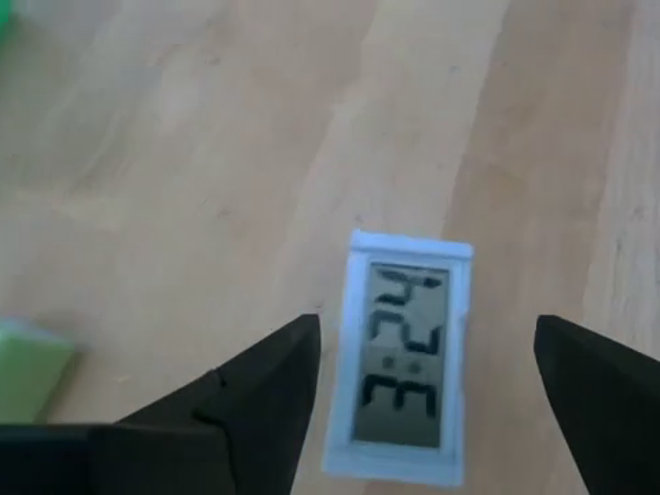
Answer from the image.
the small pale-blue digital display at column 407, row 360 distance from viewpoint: 11.0 cm
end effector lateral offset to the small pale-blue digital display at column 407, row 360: 0.5 cm left
